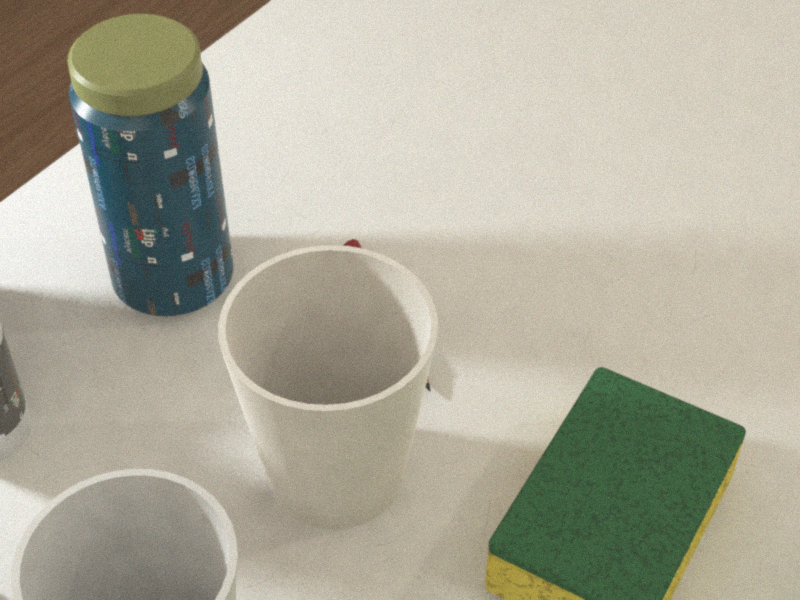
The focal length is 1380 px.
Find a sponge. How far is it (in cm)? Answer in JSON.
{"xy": [615, 498], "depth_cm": 59.4}
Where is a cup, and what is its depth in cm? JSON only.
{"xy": [330, 356], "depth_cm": 63.9}
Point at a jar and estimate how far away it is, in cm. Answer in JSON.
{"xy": [152, 162], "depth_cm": 62.9}
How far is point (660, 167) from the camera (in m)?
0.792
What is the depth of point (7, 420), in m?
0.640
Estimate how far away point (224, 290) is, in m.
0.719
